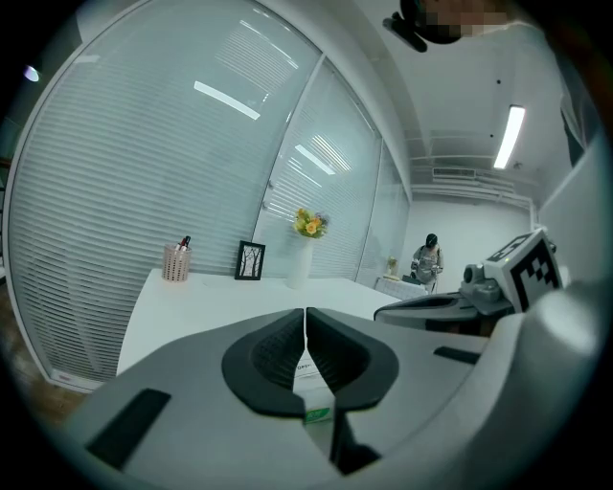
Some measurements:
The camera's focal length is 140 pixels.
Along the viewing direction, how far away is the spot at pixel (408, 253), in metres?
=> ~2.86 m
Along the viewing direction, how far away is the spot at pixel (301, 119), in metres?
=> ~0.62 m
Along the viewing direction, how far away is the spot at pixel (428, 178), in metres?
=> ~2.61 m
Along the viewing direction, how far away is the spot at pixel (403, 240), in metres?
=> ~2.84 m
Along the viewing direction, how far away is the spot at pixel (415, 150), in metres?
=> ~2.35 m
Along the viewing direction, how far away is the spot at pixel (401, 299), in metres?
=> ~1.61 m
